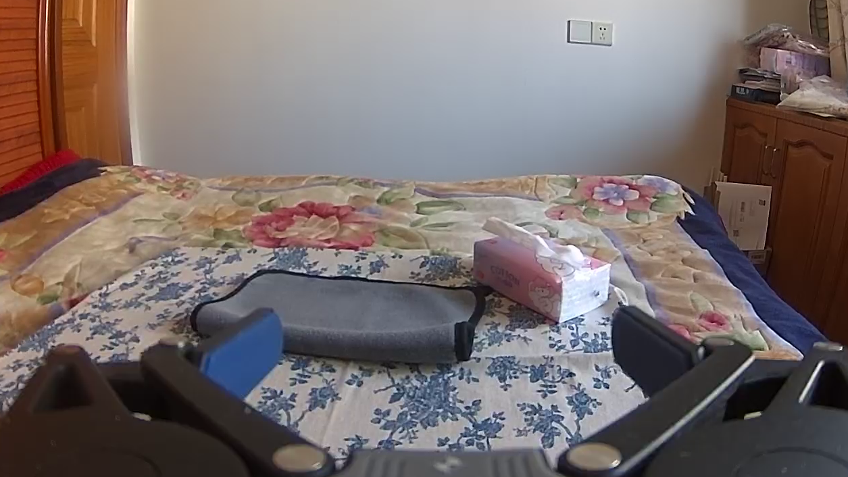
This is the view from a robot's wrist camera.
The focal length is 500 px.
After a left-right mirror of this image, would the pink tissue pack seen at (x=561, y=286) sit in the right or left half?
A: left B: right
A
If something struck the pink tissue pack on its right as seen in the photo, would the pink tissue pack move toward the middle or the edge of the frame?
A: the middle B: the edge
A
